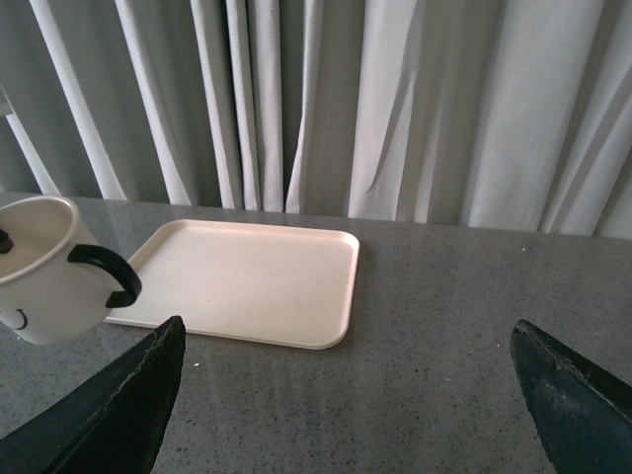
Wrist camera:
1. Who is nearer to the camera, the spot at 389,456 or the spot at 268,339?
the spot at 389,456
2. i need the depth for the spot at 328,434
332 mm
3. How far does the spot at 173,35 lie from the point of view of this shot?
559 mm
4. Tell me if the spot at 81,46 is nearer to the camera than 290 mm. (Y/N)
N
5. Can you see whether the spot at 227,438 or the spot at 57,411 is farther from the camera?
the spot at 227,438
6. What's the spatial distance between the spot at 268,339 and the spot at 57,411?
358 mm
